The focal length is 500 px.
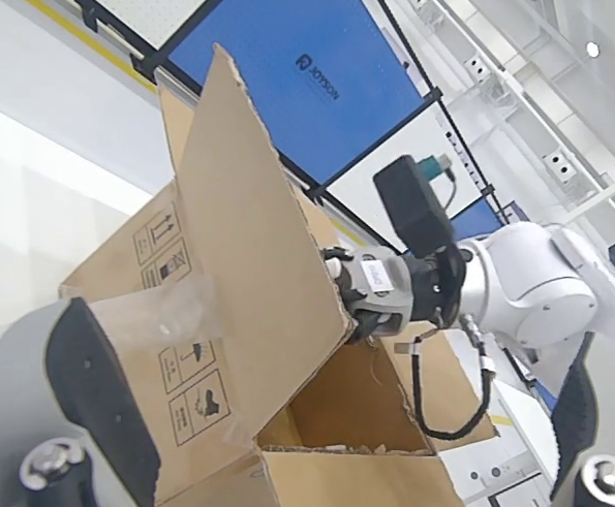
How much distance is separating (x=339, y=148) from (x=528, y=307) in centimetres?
307.3

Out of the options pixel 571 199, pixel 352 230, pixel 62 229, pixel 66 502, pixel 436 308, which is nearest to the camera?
pixel 66 502

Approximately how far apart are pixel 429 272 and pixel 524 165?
6.99m

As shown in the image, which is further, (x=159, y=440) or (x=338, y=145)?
(x=338, y=145)

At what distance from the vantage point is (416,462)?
0.44m

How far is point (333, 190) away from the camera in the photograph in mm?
3683

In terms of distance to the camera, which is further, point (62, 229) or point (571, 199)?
point (571, 199)

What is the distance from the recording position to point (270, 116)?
302.2 cm

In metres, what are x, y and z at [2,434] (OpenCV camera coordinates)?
(-0.051, 0.030, 0.080)

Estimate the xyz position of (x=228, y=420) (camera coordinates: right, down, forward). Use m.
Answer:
(-0.048, 0.101, 0.292)

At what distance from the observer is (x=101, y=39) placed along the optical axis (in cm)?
241.4

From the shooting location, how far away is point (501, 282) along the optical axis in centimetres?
41.8

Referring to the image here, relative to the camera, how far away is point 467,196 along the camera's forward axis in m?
4.24

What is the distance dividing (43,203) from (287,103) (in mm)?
2615

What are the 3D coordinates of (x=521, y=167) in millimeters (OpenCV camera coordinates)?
(2896, -1164, 6675)

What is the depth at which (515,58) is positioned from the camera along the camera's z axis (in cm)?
722.7

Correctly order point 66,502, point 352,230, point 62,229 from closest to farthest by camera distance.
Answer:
point 66,502
point 62,229
point 352,230

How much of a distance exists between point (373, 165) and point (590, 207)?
412.7 centimetres

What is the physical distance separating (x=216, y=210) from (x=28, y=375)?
0.888 feet

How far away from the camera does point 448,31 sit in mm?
7026

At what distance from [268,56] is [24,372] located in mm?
2873

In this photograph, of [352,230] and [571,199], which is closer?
[352,230]

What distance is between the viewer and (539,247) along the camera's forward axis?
42.5 cm
